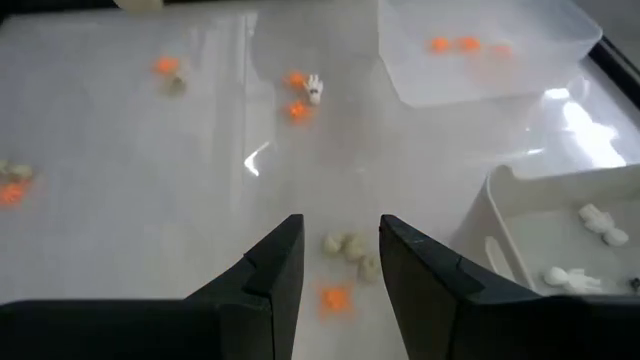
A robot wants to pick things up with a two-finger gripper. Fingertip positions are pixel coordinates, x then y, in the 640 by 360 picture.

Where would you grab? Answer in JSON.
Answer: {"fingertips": [[296, 96], [332, 89]]}

